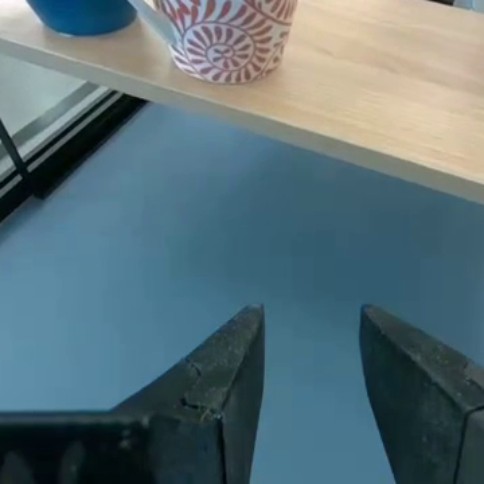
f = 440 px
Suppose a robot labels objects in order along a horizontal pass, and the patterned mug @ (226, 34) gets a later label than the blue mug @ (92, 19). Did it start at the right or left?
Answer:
left
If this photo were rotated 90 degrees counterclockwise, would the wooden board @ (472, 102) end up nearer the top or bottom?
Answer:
top
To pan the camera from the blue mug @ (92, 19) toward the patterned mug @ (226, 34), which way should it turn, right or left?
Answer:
right
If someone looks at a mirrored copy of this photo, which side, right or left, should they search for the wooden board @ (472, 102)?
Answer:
left
